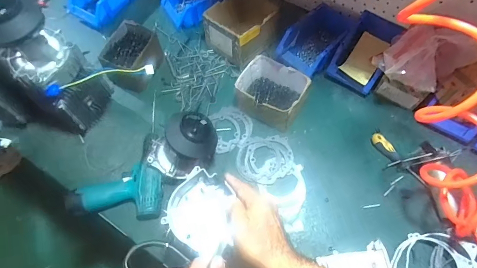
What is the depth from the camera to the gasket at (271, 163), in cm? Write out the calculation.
Opposite edges: (235, 160), (293, 160)
True size across the view ≈ 13.3 cm
Apparent size = 293 - 235 = 58 px
Focal length ≈ 330 px
Distance = focal length * true size / apparent size = 330 * 13.3 / 58 = 75.7 cm
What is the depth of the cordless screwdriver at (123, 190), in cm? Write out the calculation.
Opposite edges: (65, 204), (157, 136)
True size across the view ≈ 25.6 cm
Apparent size = sqrt((157 - 65)^2 + (204 - 136)^2) = 114 px
Distance = focal length * true size / apparent size = 330 * 25.6 / 114 = 74.1 cm
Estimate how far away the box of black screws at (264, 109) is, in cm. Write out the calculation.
Opposite edges: (238, 77), (300, 109)
True size across the view ≈ 16.5 cm
Apparent size = sqrt((300 - 238)^2 + (109 - 77)^2) = 70 px
Distance = focal length * true size / apparent size = 330 * 16.5 / 70 = 77.8 cm
